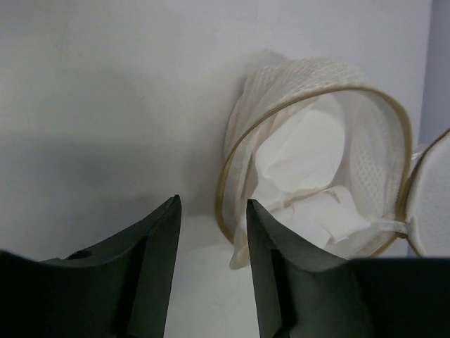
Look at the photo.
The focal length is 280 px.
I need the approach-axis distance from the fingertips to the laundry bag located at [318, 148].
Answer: For the fingertips to be even with the laundry bag, the arm must advance 2.4 in.
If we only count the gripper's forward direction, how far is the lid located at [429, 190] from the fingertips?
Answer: Counting only the direction the gripper points, the lid located at [429, 190] is ahead of the jaw tips by 1.6 in.
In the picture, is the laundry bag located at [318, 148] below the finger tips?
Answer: No.
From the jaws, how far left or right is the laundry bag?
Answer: The arm's lateral step to align the jaws with the laundry bag is 2.9 in to the right.
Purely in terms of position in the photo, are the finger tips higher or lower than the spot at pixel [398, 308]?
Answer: In the photo, the finger tips appear higher than the spot at pixel [398, 308].
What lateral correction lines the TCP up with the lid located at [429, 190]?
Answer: I need to move sideways to line up with the lid located at [429, 190], and the move is 6.3 in to the right.
